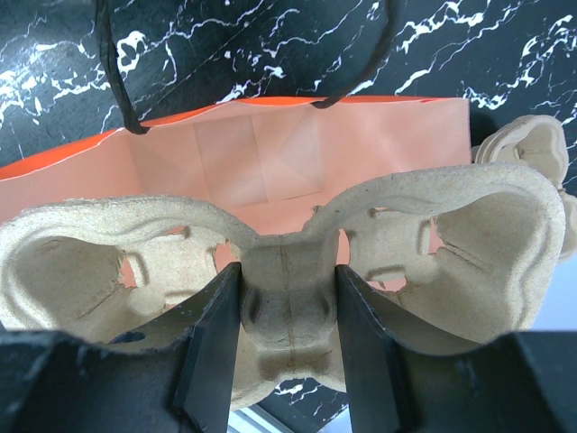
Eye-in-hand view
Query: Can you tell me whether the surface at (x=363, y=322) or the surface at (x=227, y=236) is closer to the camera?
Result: The surface at (x=363, y=322), it seems.
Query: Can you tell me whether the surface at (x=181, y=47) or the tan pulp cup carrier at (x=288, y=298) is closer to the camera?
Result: The tan pulp cup carrier at (x=288, y=298), it seems.
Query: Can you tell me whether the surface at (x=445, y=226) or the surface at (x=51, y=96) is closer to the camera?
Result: The surface at (x=445, y=226), it seems.
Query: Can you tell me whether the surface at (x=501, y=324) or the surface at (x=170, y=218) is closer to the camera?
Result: The surface at (x=170, y=218), it seems.
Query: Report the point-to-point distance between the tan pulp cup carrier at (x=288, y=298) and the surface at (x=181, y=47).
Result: 330 mm
